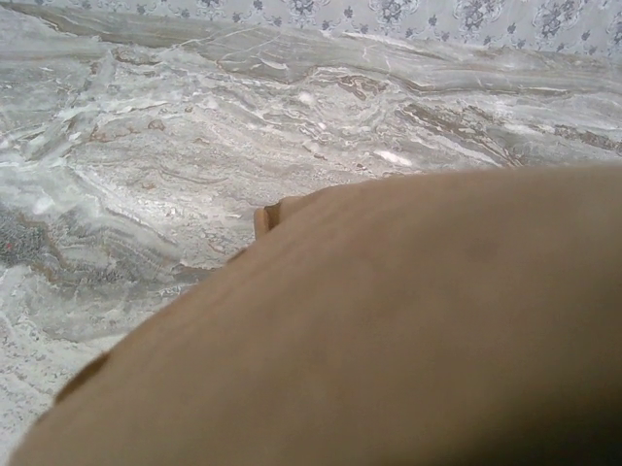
The range from the camera to pixel (148, 262) is 23.0 cm.
Along the camera's viewing axis, pixel (290, 189) is 28.6 cm out.
As the crow flies, pixel (148, 262) to pixel (15, 62) is 28.1 cm.
The distance of pixel (102, 38) from pixel (290, 189) is about 29.7 cm.
Pixel (601, 80) is farther from the camera than pixel (102, 38) by 8.1 cm.
